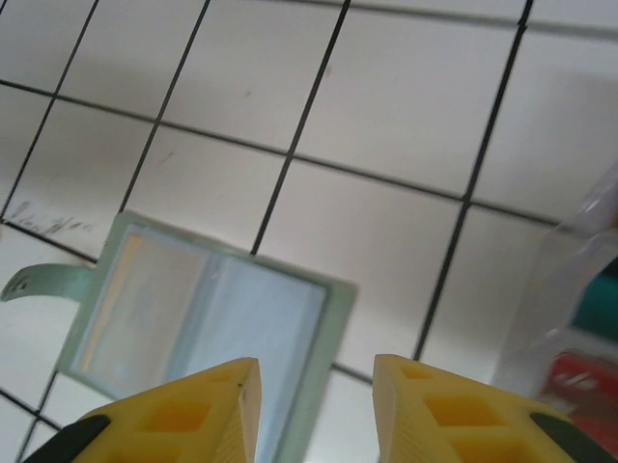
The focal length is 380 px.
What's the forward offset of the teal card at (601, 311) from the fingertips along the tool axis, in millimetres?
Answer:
Moving straight along its axis, the tool tip reaches the level of the teal card at (601, 311) after 33 mm.
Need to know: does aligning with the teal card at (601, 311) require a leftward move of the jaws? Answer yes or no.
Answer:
no
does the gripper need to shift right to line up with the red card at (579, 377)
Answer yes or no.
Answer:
yes
